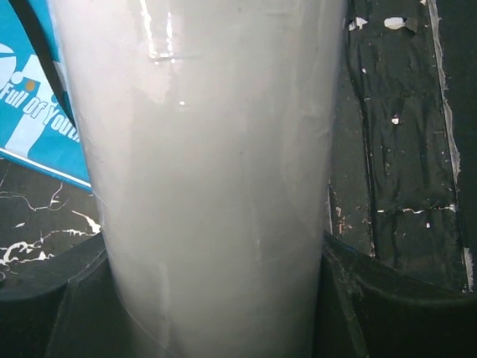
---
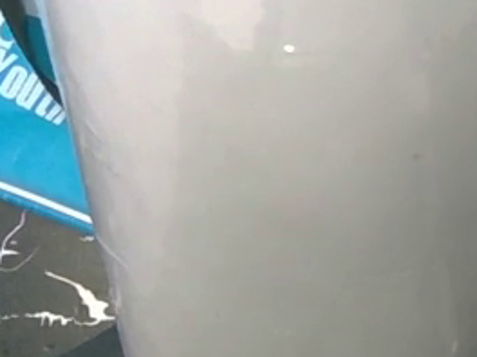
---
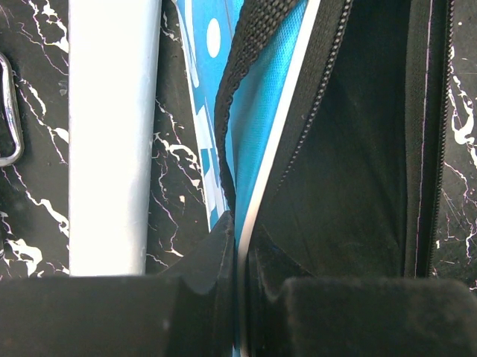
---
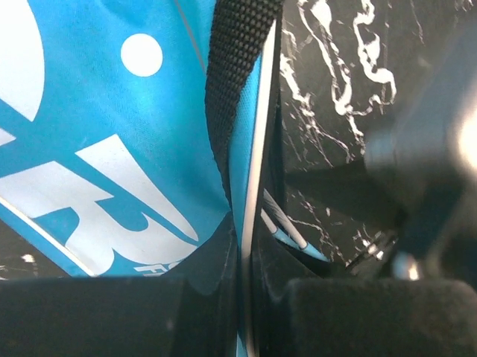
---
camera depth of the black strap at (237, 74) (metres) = 0.11
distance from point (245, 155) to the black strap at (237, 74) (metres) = 0.03
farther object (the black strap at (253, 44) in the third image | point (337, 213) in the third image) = point (337, 213) in the third image
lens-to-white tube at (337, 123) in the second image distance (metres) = 0.07
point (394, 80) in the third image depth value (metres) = 0.27
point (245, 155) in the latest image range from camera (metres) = 0.11
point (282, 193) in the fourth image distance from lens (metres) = 0.29
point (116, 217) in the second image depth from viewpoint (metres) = 0.08
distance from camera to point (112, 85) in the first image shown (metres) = 0.07
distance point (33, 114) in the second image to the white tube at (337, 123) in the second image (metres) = 0.31
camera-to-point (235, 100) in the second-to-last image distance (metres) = 0.11
